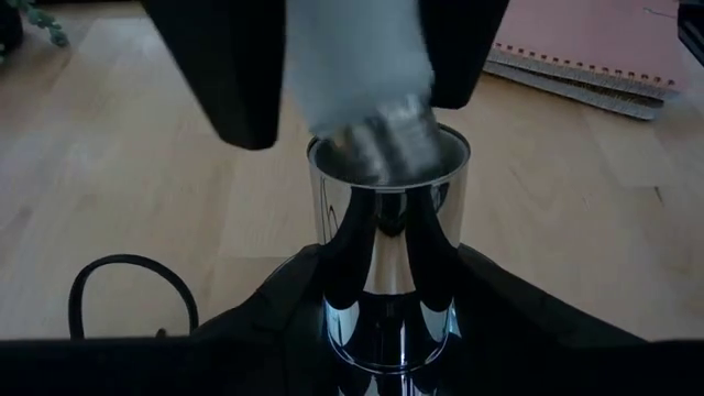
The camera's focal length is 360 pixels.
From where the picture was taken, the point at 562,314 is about 6.5cm away.
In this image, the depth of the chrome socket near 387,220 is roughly 8.2cm.
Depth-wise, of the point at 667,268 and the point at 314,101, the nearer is the point at 314,101.
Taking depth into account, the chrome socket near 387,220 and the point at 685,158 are 28.2cm apart.
